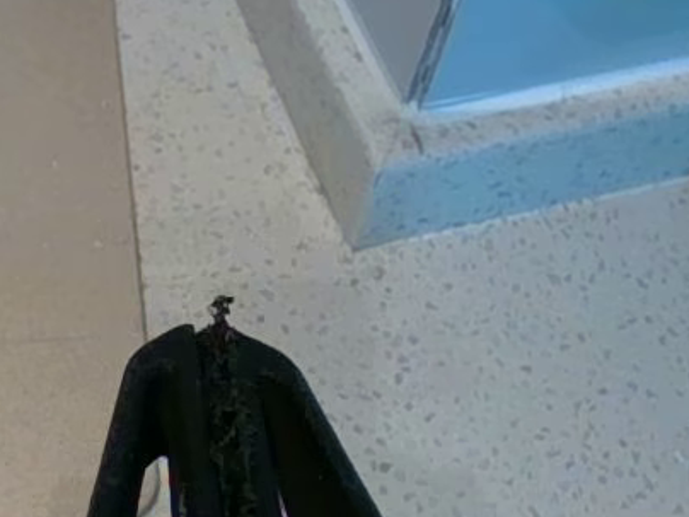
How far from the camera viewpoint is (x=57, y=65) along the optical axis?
38.9cm

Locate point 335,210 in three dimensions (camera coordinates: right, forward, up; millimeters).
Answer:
(-4, 376, 15)

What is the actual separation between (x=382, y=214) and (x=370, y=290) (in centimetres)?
2.5

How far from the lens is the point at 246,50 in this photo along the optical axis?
411mm

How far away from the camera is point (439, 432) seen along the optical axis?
1.120ft

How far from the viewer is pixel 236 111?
0.395 metres

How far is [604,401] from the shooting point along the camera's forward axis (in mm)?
359

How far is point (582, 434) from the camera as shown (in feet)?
1.152

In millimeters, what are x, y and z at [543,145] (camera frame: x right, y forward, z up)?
(59, 365, 33)

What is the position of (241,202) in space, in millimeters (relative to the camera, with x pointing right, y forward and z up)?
(-35, 374, 19)

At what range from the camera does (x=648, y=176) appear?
0.407 metres

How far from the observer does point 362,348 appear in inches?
13.88

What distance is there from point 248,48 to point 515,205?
11.1cm

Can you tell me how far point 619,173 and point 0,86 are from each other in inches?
8.33

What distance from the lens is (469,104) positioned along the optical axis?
35.5cm

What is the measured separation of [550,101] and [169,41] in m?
0.135
